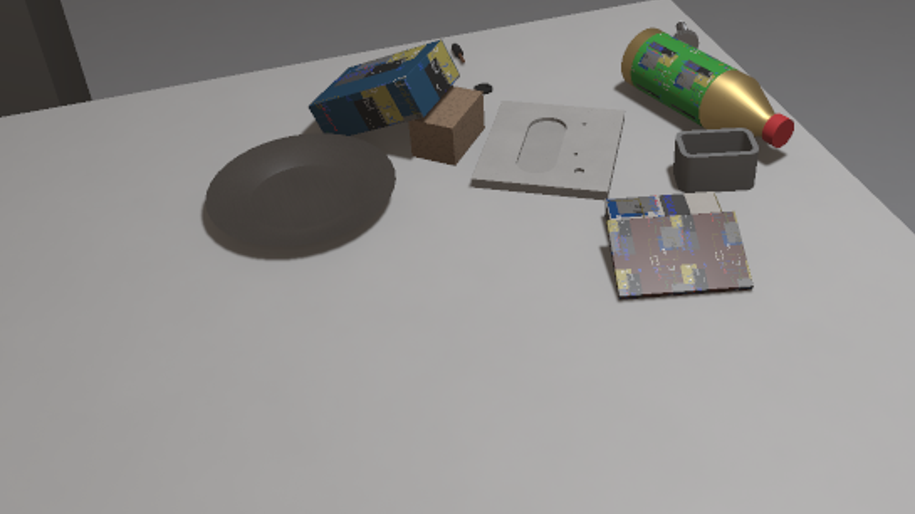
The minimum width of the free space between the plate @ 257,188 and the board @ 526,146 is 70 mm.
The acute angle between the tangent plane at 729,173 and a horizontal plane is 90 deg.
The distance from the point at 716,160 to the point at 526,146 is 188 mm.
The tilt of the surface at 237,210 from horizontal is 20 deg.
